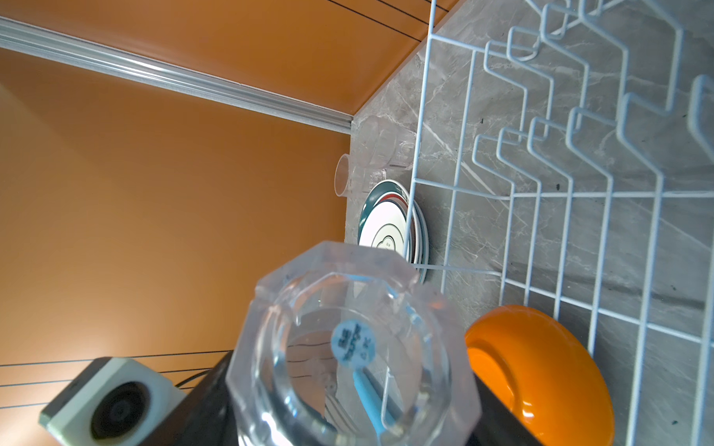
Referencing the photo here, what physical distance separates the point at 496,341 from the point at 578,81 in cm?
23.6

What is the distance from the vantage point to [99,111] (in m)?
0.564

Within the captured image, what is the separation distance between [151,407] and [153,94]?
0.739 metres

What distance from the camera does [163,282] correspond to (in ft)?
1.974

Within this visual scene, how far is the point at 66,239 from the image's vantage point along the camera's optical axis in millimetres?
529

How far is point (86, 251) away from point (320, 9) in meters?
0.680

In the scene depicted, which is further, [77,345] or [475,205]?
[77,345]

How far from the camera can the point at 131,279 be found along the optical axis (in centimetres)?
57.5

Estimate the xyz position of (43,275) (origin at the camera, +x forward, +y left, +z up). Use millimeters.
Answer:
(510, 653, -103)

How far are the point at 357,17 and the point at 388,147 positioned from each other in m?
0.231

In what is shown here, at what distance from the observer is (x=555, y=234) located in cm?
26.3

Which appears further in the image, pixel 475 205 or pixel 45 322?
pixel 45 322

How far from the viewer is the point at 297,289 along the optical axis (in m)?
0.080

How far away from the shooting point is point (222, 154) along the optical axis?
67.2cm

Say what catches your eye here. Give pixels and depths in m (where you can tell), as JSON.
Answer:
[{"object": "clear glass tumbler", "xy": [352, 295]}, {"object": "orange bowl", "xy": [544, 372], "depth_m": 0.201}]

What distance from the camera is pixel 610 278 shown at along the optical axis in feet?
0.734

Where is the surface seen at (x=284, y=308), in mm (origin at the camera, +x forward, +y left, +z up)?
(77, 21, -23)

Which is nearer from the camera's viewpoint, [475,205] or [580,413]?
[580,413]
